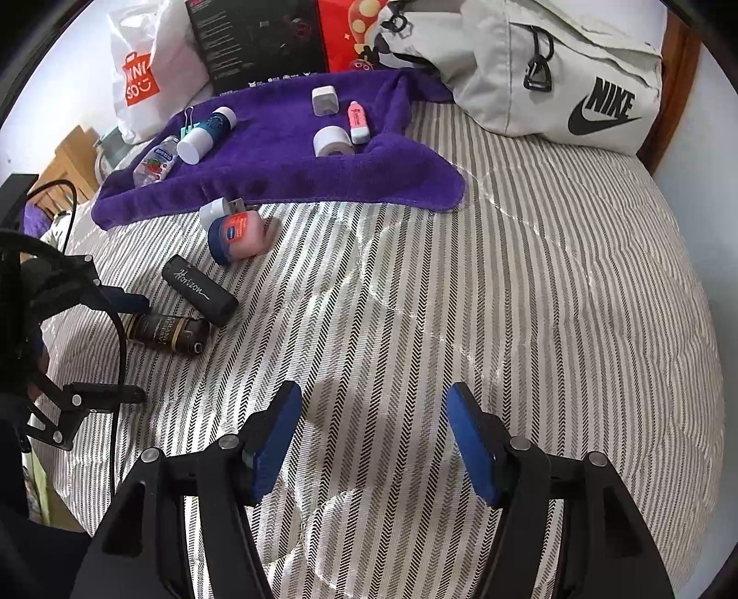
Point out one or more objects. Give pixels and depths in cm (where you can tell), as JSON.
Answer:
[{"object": "blue-lidded jar", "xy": [236, 233], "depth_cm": 15.9}, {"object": "black box", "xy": [258, 41]}, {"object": "white USB plug", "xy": [217, 210], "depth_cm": 16.8}, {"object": "white shopping bag", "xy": [147, 78]}, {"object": "grey Nike bag", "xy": [553, 74]}, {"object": "purple towel", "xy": [276, 170], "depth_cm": 15.9}]

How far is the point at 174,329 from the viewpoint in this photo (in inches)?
5.49

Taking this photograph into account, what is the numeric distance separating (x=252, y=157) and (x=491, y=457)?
0.928ft

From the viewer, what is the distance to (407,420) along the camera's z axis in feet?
0.398

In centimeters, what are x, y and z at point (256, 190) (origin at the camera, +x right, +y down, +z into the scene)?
(-8.4, -8.7, 17.7)

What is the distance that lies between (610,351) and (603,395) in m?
0.029

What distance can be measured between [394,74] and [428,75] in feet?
0.123

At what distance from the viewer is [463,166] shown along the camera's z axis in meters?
0.198

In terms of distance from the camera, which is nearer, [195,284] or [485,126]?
[195,284]

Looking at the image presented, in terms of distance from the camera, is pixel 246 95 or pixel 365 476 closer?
pixel 365 476

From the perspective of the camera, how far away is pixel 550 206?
17.5 cm

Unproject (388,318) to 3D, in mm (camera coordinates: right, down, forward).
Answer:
(7, 3, 145)

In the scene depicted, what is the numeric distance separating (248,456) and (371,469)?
6.3cm

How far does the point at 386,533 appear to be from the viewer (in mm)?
99

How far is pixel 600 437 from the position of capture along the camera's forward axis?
10.5cm

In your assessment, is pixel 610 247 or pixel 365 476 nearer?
pixel 365 476

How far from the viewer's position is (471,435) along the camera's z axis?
8.4 centimetres

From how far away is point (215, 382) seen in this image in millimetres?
134
